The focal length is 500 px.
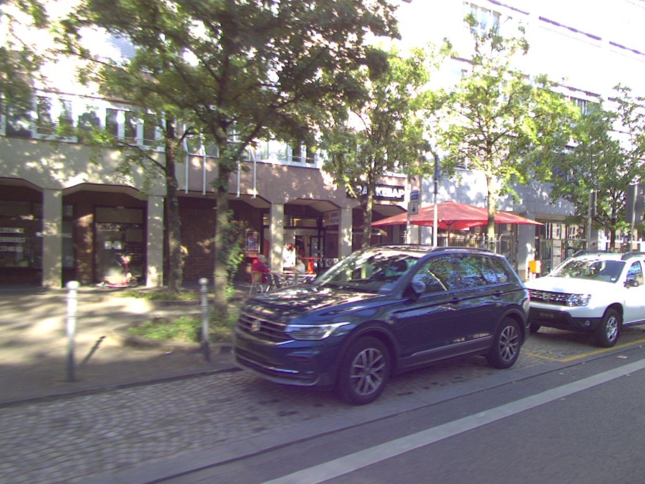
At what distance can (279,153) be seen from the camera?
68.6 ft

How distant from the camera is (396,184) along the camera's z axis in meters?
22.8

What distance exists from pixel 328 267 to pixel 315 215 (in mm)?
18100

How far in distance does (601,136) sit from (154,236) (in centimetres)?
1911

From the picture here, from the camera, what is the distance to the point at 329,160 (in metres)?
18.2

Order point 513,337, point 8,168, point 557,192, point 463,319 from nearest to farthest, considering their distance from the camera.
point 463,319
point 513,337
point 8,168
point 557,192

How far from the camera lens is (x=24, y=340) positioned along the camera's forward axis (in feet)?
26.8

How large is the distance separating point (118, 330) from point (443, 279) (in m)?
5.28

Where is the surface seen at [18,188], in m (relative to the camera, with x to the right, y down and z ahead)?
(-10.90, -1.83, 19.33)

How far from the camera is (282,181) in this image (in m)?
20.8

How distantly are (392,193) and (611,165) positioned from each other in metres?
9.88

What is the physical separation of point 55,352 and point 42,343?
0.75 m

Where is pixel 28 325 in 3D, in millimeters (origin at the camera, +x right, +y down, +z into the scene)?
(-5310, 1467, 9673)

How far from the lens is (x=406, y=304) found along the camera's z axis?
18.0 ft

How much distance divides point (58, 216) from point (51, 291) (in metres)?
2.65

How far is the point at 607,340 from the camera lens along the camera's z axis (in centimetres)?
828

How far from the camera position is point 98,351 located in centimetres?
733

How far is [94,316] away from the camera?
35.6 ft

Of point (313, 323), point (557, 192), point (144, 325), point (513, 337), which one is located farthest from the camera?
point (557, 192)

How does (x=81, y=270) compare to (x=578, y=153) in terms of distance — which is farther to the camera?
(x=578, y=153)

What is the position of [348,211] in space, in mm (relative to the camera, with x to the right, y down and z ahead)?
(1164, -1267, 21978)

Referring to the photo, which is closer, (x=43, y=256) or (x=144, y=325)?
(x=144, y=325)

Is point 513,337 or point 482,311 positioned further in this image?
point 513,337
